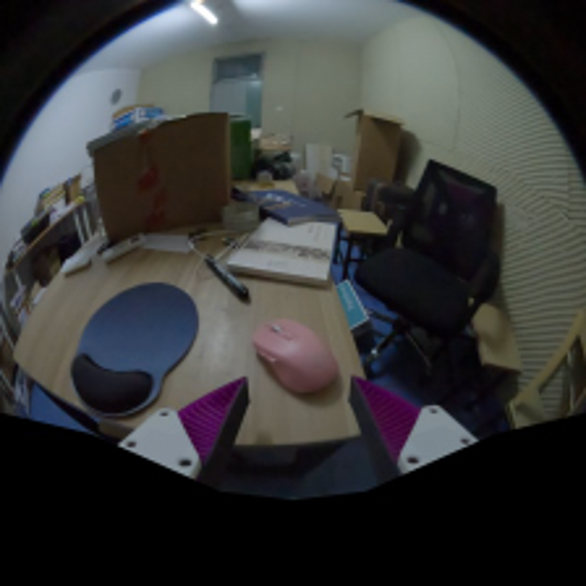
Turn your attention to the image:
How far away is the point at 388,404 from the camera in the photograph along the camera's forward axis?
0.110 meters

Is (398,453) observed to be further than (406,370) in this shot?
No

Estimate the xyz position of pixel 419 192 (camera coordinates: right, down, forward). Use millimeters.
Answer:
(679, -538, 1006)

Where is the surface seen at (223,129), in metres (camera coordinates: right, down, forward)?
(-0.172, -0.402, 0.438)

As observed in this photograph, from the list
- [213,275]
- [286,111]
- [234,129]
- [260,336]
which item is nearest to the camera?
[260,336]

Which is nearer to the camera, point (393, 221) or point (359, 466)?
point (359, 466)

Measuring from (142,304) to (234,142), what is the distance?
35.39 inches

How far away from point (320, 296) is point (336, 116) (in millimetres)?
3784

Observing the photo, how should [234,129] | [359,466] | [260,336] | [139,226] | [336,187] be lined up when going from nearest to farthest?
1. [260,336]
2. [139,226]
3. [359,466]
4. [234,129]
5. [336,187]

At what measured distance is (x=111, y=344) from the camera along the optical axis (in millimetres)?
247

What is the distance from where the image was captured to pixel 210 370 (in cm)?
24.5

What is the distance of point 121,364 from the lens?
22.4 cm

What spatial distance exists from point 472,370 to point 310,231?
1.271 metres

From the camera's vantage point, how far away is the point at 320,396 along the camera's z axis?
22.8 centimetres

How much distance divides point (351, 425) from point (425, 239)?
3.782 feet

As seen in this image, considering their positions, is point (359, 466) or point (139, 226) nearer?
point (139, 226)

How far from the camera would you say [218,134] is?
17.44 inches

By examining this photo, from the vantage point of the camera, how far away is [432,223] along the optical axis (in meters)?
1.009

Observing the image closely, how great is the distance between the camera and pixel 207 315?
0.315 meters

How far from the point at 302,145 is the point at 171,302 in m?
3.664

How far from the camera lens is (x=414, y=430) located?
0.079 meters

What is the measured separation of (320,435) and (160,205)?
2.054ft

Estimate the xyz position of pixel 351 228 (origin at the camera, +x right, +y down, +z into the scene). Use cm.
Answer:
(34.6, -37.6, 129.3)
